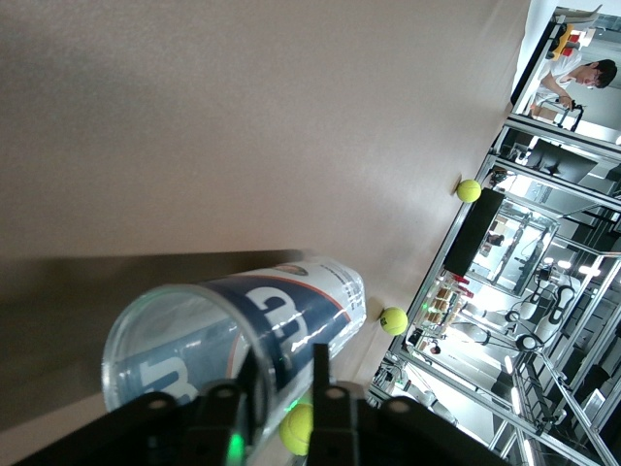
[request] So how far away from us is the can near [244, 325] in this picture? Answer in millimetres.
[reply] 143 mm
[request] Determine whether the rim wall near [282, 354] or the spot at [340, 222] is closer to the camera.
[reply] The rim wall near [282, 354]
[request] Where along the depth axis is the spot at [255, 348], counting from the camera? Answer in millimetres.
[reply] 140 mm
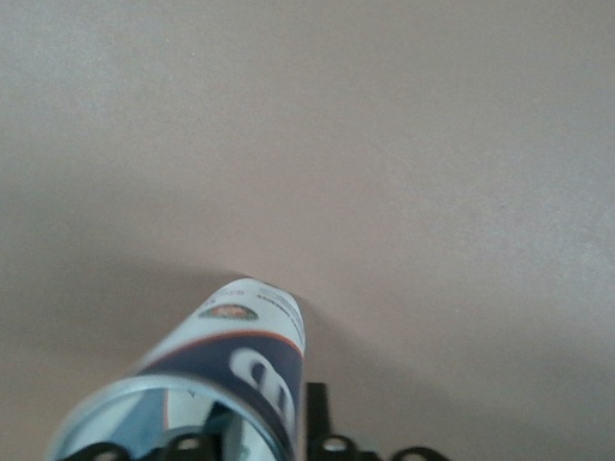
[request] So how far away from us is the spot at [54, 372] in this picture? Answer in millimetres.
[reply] 345 mm
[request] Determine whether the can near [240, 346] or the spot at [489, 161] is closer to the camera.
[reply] The can near [240, 346]
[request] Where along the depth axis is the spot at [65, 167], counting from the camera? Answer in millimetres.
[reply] 337 mm
